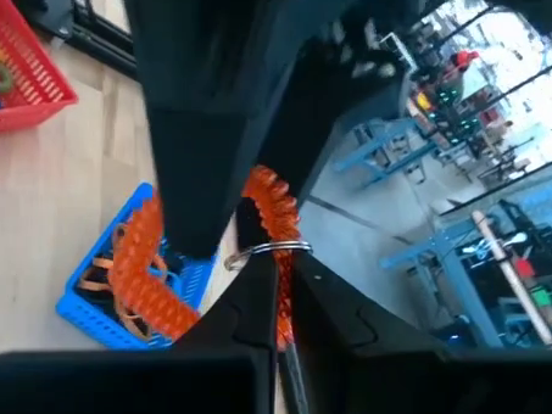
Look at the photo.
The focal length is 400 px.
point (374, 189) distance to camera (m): 4.0
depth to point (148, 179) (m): 0.5
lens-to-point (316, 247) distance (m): 2.5
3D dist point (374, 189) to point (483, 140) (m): 1.1
